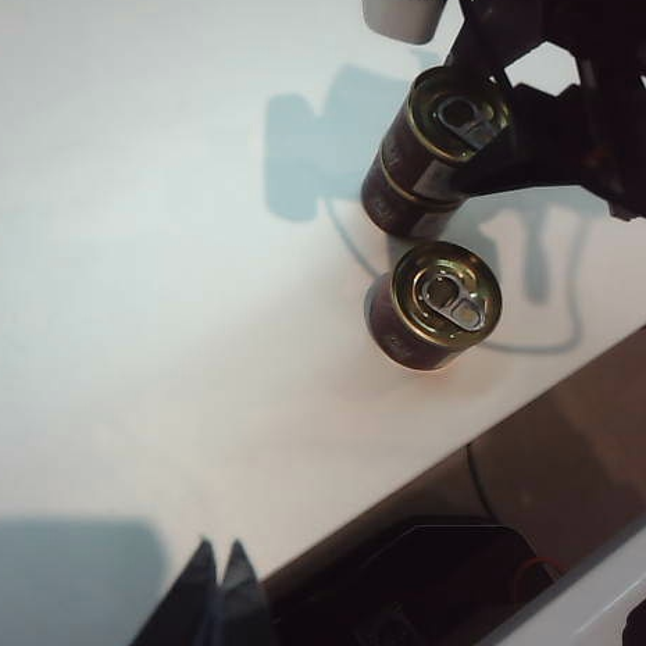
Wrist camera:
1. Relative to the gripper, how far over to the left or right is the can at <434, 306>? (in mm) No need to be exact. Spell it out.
Right seventy-seven millimetres.
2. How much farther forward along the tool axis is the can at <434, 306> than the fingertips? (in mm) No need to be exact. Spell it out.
One hundred ninety millimetres.
